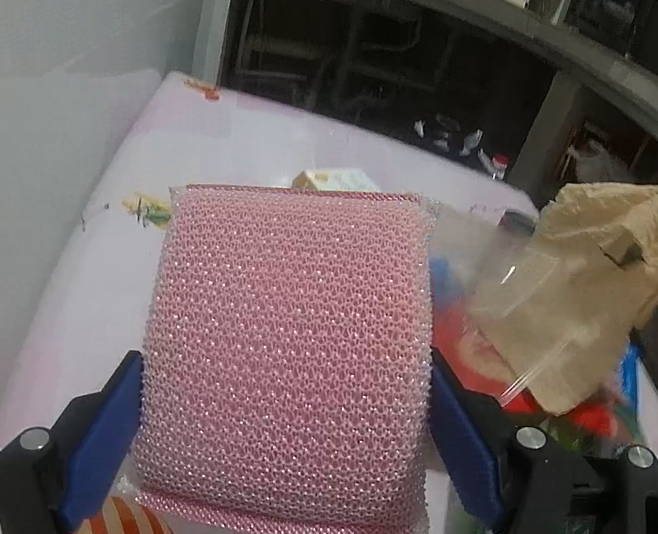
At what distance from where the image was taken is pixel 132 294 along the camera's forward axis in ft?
0.86

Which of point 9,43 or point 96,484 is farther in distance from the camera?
point 9,43

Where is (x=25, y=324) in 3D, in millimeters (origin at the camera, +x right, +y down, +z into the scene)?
(-198, 41, 220)

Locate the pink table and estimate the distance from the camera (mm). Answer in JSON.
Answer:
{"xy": [214, 143], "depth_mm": 444}

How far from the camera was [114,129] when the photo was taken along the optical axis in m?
0.38

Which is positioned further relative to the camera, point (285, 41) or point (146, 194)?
point (285, 41)

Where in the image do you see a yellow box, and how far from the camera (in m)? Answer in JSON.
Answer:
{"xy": [336, 177], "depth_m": 0.410}

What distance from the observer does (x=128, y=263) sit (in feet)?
0.92

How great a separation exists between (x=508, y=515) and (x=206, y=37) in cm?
121.5

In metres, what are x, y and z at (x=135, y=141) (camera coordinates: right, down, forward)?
(-0.208, -0.137, 0.405)

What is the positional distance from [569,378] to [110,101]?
436 millimetres

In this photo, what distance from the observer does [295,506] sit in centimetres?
9.6

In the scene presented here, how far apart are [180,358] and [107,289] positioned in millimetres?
193

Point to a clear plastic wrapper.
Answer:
(487, 278)

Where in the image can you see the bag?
(609, 278)

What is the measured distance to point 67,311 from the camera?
9.29 inches

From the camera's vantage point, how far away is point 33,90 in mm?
186

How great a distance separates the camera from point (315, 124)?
0.56 meters

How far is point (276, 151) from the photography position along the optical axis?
467mm

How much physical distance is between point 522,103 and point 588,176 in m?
0.40

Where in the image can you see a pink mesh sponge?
[289,360]

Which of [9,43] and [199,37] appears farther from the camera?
[199,37]
